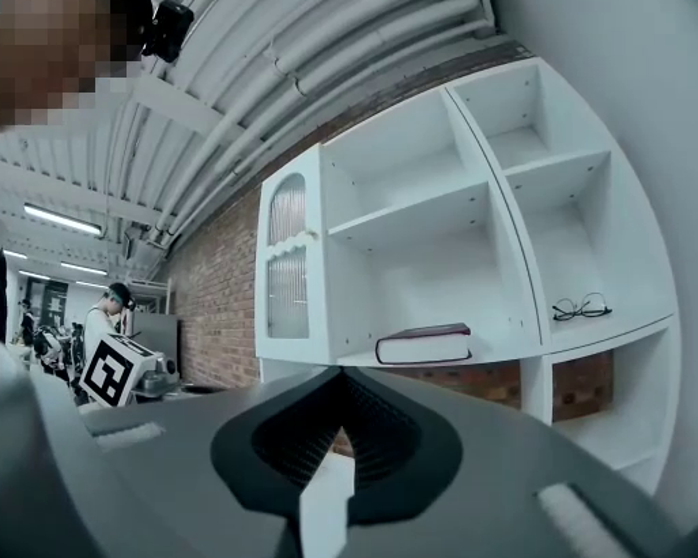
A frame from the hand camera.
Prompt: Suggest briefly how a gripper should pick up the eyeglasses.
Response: Gently by the frame, avoiding the lenses

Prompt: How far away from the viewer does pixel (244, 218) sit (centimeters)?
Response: 142.9

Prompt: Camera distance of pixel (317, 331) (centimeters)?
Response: 46.9

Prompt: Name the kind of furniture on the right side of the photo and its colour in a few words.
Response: A white shelving cabinet

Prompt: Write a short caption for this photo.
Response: Gripper facing a nearly empty white cabinet

